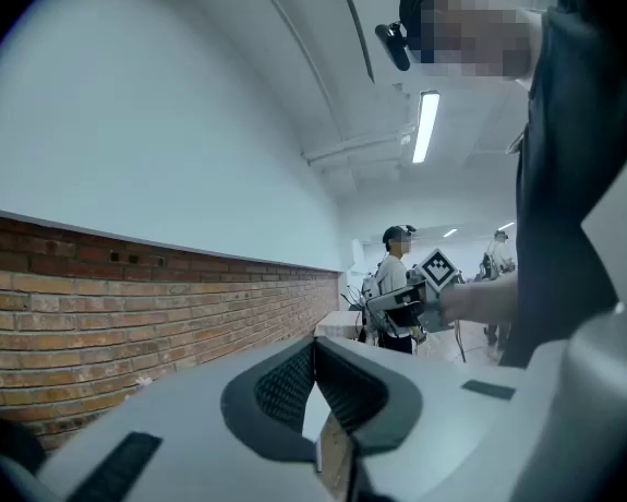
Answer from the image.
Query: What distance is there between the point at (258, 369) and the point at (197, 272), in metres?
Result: Approx. 0.853 m
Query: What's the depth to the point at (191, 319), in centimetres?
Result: Approx. 63.2 cm
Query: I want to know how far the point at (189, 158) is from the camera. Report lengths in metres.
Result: Approx. 0.564 m
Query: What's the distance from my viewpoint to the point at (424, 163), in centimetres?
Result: Approx. 289.0 cm
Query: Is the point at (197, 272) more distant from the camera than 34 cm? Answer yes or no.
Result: Yes
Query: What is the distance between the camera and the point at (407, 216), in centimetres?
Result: Approx. 302.0 cm
